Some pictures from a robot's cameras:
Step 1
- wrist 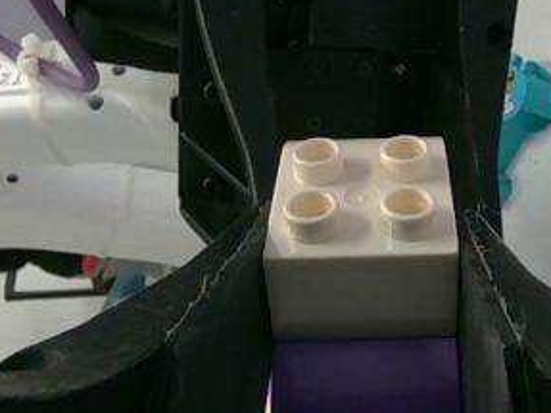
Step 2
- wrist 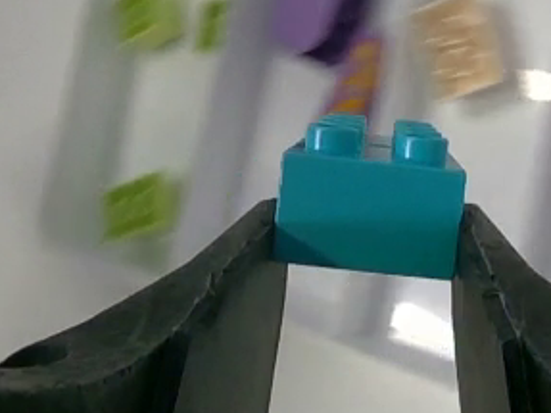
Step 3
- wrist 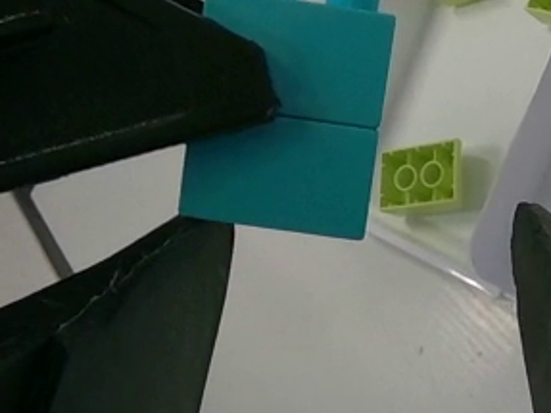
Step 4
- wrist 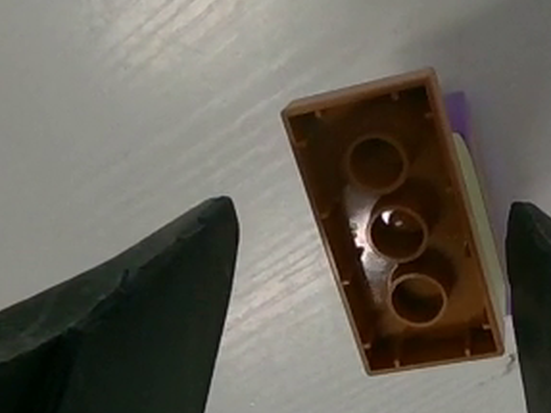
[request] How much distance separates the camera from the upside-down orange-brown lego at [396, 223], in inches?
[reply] 6.1 inches
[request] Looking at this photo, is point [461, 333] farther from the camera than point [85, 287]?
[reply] yes
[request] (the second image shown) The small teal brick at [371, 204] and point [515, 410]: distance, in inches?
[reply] 2.8 inches
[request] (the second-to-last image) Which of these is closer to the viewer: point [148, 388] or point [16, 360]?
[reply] point [16, 360]
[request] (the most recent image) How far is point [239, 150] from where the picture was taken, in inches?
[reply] 8.4 inches
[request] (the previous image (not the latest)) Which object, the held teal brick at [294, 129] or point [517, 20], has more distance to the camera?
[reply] point [517, 20]
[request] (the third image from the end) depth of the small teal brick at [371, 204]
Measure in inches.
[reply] 5.2 inches
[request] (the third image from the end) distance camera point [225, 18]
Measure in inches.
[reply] 16.2 inches
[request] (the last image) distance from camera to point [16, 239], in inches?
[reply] 9.7 inches
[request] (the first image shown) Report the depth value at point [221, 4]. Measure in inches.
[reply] 7.8 inches
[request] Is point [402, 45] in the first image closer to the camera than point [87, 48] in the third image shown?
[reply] no
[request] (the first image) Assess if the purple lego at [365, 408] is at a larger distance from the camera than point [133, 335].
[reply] yes
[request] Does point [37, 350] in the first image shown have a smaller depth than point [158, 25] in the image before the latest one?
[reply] yes
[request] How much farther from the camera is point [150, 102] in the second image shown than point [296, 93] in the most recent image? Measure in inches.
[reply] 11.1 inches
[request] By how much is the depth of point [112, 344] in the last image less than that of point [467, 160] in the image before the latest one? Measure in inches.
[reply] 11.2 inches
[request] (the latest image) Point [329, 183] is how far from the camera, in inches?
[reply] 6.2 inches
